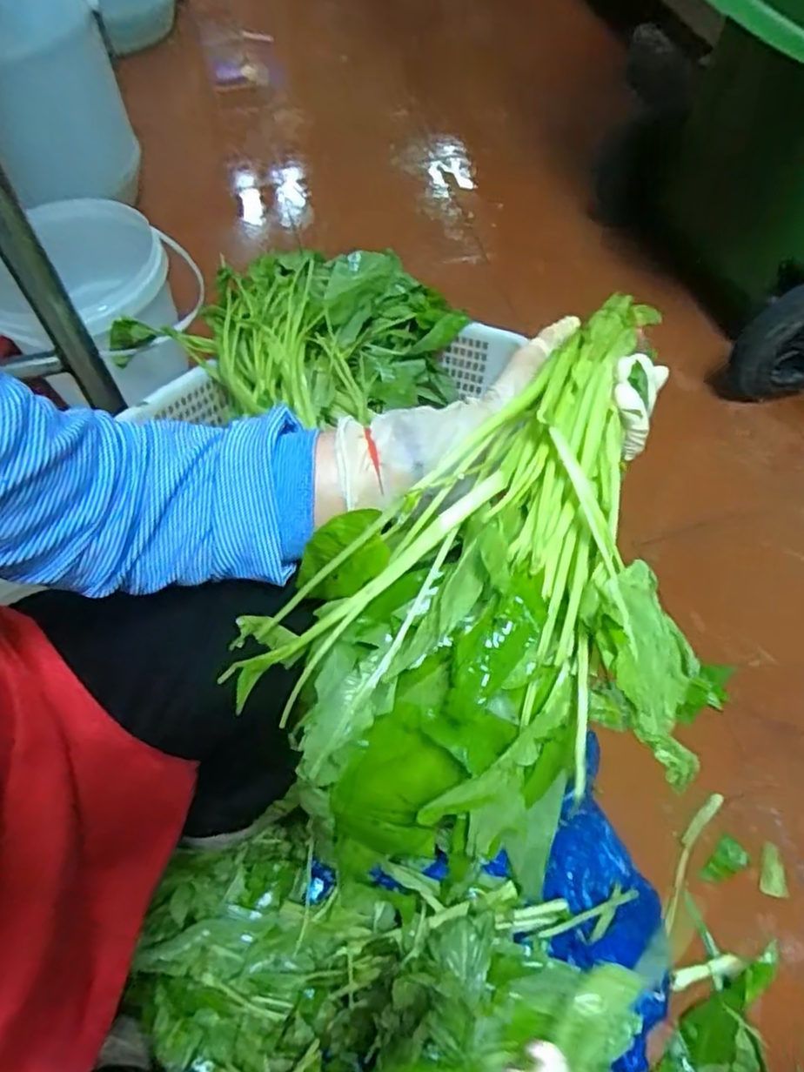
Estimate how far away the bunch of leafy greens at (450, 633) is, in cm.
33.5
